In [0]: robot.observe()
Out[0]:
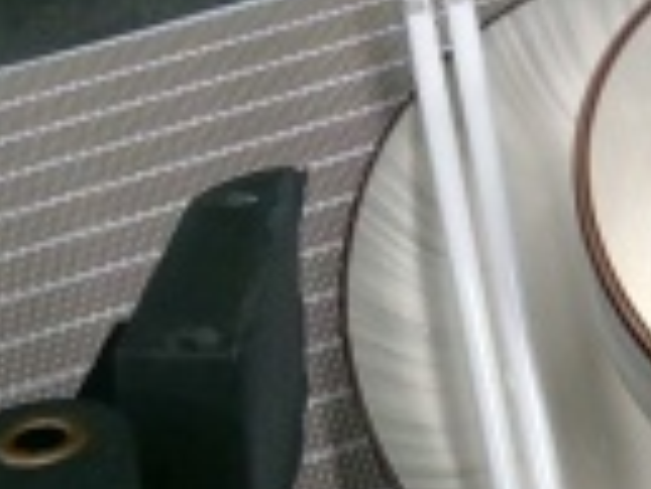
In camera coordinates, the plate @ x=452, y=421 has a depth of 0.22 m.
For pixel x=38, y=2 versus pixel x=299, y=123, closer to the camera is pixel x=299, y=123.
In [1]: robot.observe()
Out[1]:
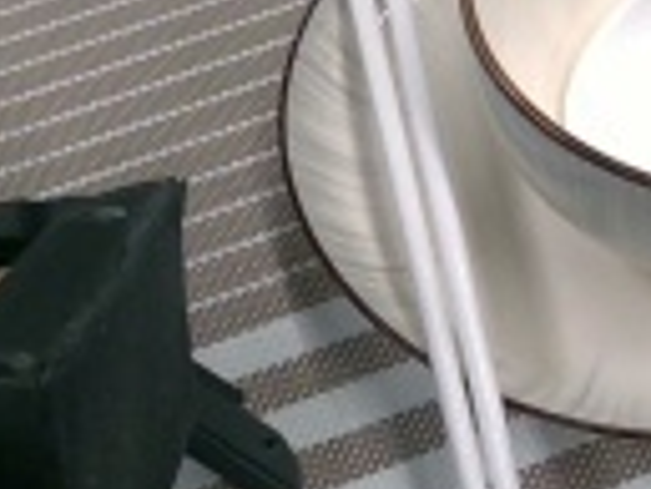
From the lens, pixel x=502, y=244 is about 0.25 m away.
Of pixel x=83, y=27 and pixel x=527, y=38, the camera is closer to pixel x=527, y=38.
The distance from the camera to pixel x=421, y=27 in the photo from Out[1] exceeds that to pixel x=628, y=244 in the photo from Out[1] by 0.08 m.
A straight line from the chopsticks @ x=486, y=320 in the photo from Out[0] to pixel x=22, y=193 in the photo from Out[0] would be 0.14 m long.
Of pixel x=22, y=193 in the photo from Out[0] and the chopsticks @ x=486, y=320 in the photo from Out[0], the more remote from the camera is pixel x=22, y=193 in the photo from Out[0].
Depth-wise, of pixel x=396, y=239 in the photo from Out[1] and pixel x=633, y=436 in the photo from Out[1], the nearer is pixel x=633, y=436 in the photo from Out[1].
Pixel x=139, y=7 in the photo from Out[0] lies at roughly 1.24 m from the camera.
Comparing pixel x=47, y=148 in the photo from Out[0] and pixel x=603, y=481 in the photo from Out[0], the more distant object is pixel x=47, y=148 in the photo from Out[0].
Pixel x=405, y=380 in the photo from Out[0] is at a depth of 0.22 m.
